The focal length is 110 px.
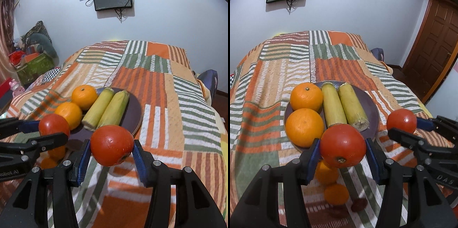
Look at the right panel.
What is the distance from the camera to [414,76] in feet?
5.33

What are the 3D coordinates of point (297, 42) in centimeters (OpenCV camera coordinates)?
(-19.5, -30.0, 35.2)

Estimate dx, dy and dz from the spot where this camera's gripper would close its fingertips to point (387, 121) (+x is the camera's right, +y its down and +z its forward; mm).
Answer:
(62, -24, 12)

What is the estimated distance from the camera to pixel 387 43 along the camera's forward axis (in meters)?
1.35

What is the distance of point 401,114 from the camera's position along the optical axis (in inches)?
5.11

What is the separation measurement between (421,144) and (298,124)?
160 mm

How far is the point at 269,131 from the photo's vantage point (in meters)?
0.18

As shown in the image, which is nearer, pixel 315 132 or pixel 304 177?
pixel 304 177

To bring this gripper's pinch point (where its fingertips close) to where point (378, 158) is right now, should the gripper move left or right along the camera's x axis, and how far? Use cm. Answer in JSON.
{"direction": "right", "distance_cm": 2.8}

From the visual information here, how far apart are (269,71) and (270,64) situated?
35 mm

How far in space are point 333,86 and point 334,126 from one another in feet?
0.48

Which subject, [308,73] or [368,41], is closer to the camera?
[308,73]

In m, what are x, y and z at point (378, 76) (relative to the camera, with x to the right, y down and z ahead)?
(0.119, -0.131, 0.348)

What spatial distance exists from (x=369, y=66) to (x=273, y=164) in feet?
1.44

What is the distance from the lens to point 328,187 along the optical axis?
121mm

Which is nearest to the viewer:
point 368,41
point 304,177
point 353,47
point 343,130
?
point 304,177

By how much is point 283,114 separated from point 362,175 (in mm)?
191

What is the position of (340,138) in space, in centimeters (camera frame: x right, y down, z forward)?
(-0.3, 2.2, 9.5)

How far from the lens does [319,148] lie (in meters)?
0.10

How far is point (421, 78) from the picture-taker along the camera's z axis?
1.49 m

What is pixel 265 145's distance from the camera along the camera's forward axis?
15.8 cm

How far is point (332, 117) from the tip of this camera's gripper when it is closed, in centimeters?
6.3

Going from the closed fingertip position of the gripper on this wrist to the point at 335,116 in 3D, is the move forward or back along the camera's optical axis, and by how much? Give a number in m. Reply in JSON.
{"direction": "forward", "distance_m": 0.055}

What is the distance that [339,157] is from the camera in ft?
0.31

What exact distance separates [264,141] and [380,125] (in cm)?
24.0

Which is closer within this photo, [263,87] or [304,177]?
[304,177]

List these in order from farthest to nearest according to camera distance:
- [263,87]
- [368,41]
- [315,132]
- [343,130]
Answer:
1. [368,41]
2. [263,87]
3. [315,132]
4. [343,130]
